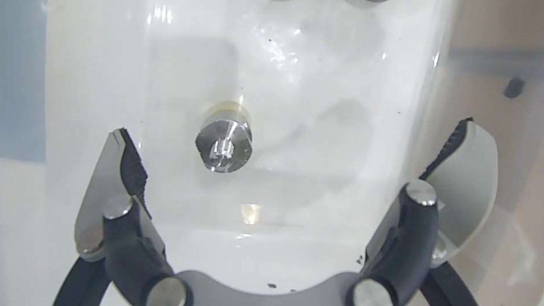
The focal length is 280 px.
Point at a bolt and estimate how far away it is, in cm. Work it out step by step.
Position in the image: (223, 147)
Edge pixels: (195, 141), (251, 133)
Span in pixels = √((251 - 195)² + (141 - 133)²) = 57 px
Physical span ≈ 2.4 cm
Depth = focal length × physical span / span in pixels = 280 × 2.4 / 57 = 11.8 cm
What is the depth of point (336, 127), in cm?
17.4
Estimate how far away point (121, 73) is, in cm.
15.1
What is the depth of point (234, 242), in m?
0.183
